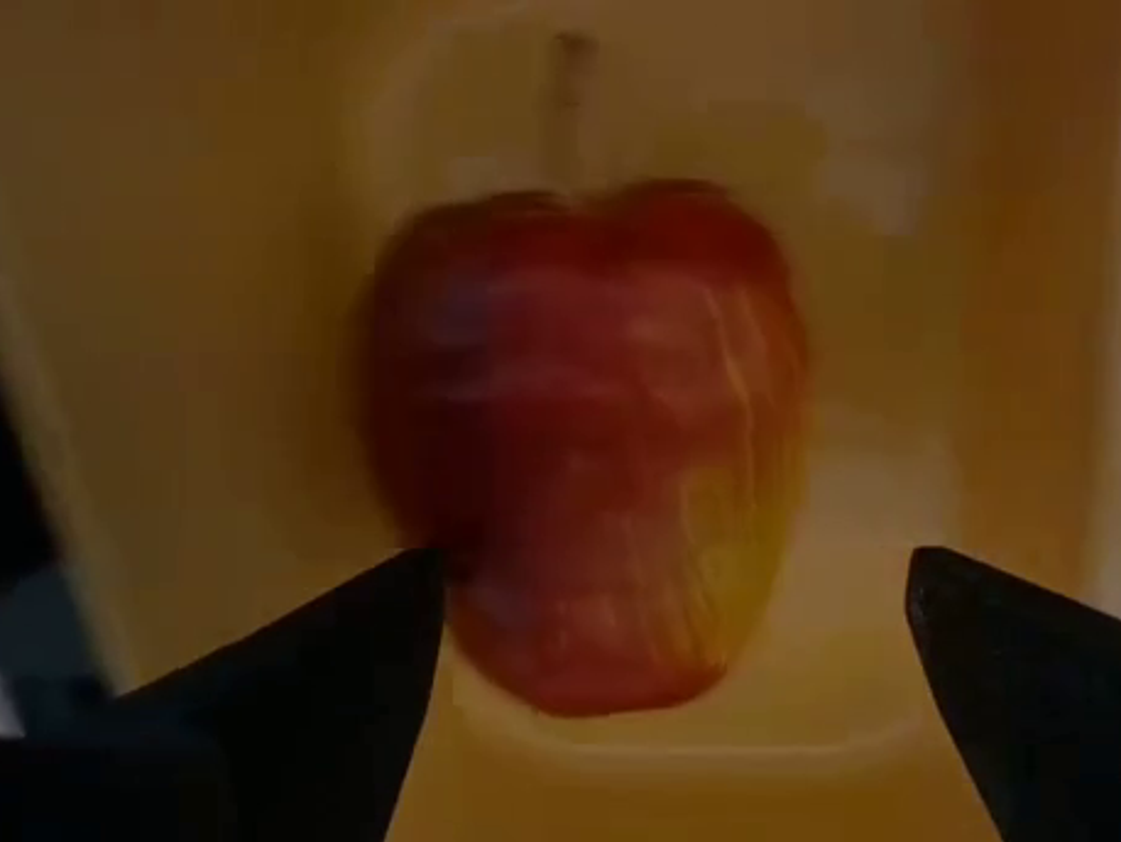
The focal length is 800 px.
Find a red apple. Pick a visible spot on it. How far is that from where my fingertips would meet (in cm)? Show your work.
Where the fingertips would meet: at (688, 586), depth ≈ 11.0 cm
Red apple: at (588, 441), depth ≈ 9.9 cm
Forward = object depth − fingertip depth = 9.9 − 11.0 = -1.1 cm
Right of the fingertips ≈ -1.3 cm
Down from the fingertips ≈ -2.0 cm
Total distance = √(forward² + right² + down²) = √((-1.1)² + (-1.3)² + (-2.0)²) = 2.6 cm
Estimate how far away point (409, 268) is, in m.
0.108
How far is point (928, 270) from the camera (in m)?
0.149
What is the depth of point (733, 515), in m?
0.106
